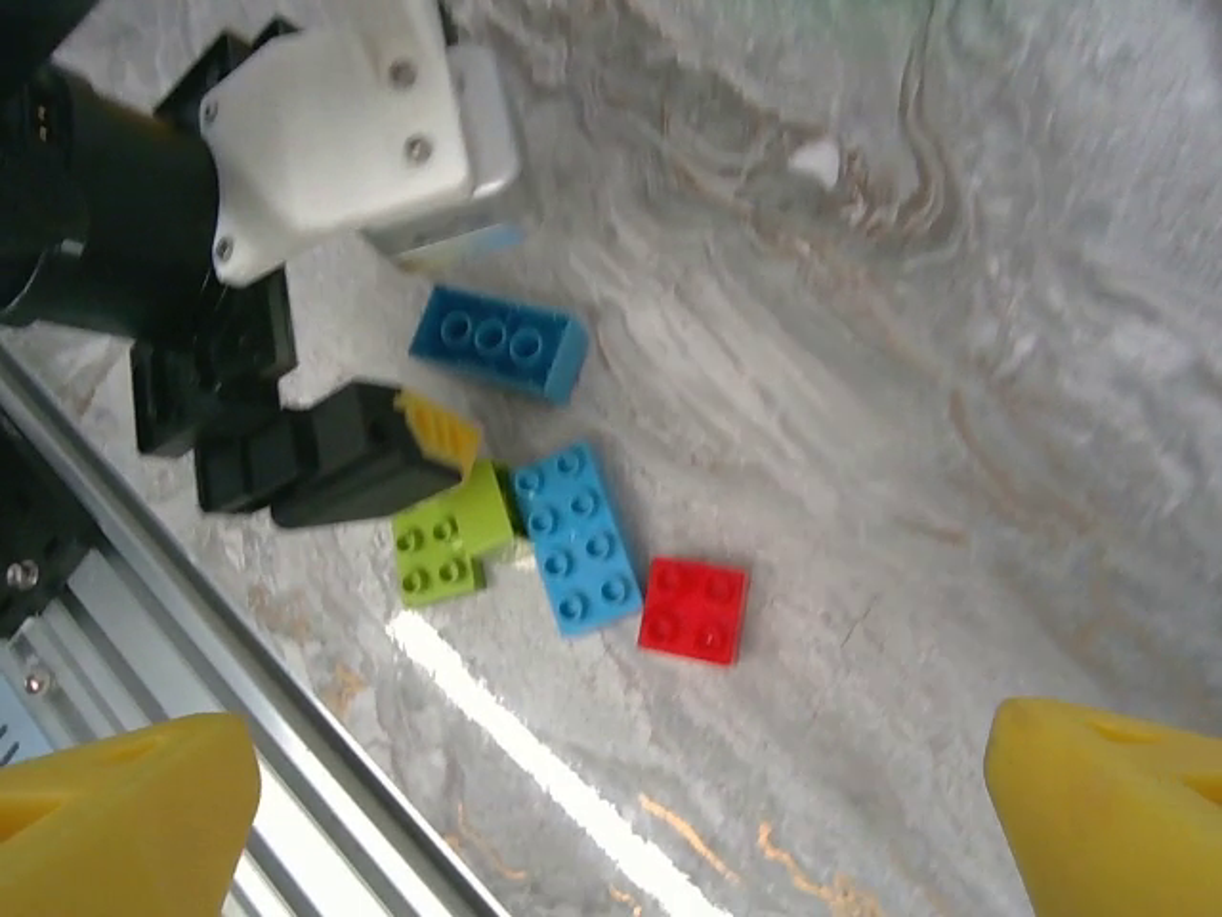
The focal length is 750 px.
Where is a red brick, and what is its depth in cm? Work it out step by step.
Position in the image: (692, 610)
Opposite edges: (644, 603), (744, 619)
Size in pixels = √((744 - 644)² + (619 - 603)²) = 101 px
True size ≈ 3.4 cm
Distance from the camera = focal length · true size / size in pixels = 750 · 3.4 / 101 = 25.2 cm
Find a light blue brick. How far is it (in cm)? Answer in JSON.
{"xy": [579, 539], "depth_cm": 26.3}
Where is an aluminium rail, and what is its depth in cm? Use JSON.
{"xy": [115, 631], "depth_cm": 33.8}
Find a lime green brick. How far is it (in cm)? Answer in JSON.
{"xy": [449, 541], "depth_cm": 28.6}
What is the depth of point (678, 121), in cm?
31.2
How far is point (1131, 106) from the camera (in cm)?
26.1
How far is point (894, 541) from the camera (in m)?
0.251
